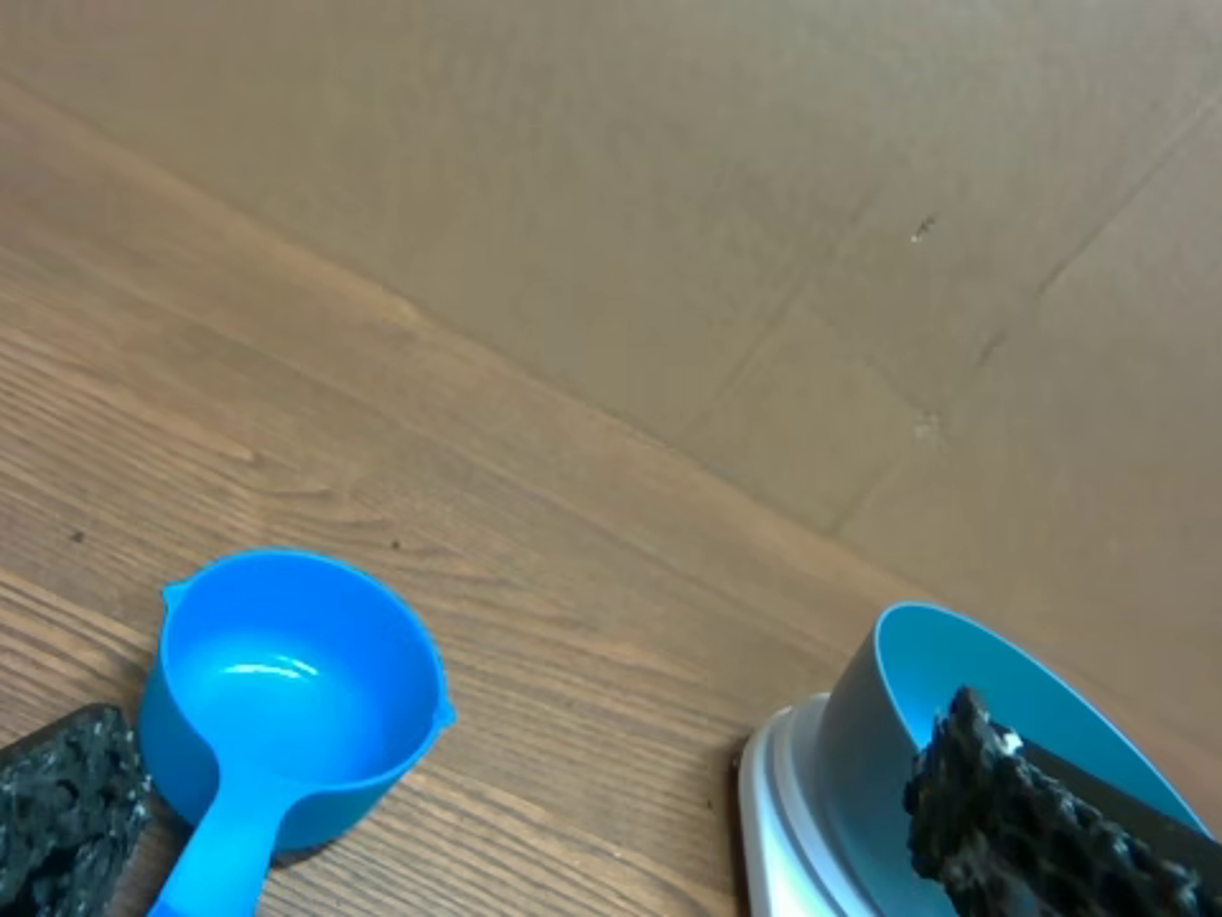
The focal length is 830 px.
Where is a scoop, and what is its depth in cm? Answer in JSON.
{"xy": [294, 689], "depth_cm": 27.3}
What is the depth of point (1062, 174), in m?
0.54
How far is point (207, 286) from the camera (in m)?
0.48
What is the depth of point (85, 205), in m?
0.48
